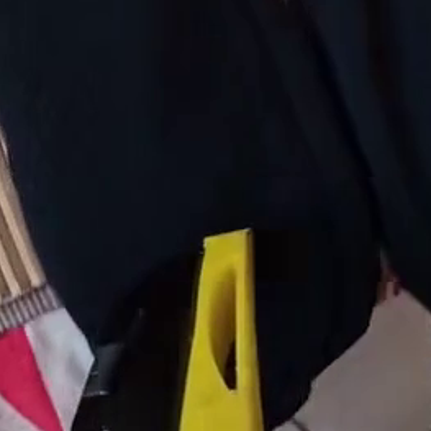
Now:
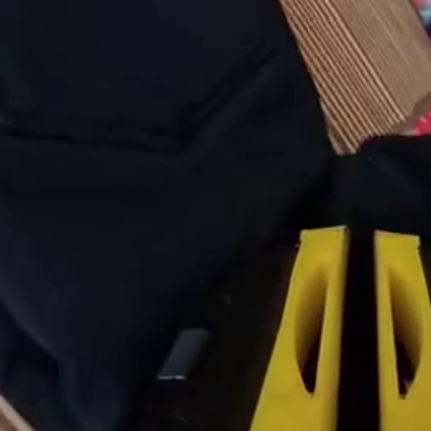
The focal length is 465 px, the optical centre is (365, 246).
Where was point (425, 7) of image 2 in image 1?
out of view
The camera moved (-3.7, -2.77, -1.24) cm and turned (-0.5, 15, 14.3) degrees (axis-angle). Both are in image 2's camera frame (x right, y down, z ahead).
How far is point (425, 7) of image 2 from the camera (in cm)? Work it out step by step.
Same point in image 1: out of view, so can't triangulate
Estimated depth ≈ 60.5 cm
